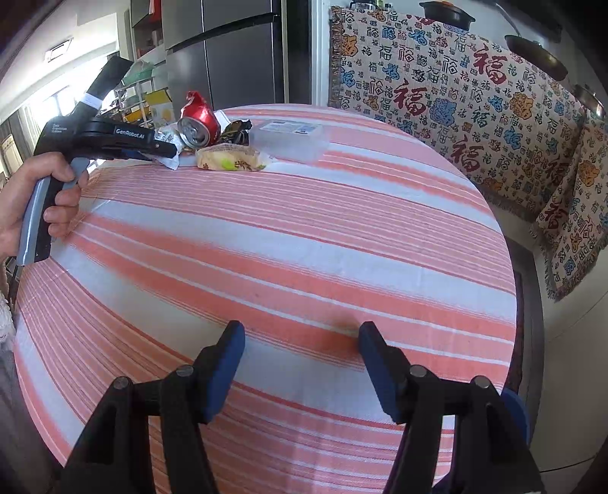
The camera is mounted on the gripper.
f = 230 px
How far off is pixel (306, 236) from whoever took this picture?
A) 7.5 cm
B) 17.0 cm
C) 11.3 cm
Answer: B
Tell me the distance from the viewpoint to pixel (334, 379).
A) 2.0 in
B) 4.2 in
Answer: B
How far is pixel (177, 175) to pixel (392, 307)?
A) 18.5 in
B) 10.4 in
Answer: B
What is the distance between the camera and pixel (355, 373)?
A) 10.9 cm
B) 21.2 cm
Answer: A
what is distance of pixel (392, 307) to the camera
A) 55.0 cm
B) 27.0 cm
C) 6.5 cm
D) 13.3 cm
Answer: D
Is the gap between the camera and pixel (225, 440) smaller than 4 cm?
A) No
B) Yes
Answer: A
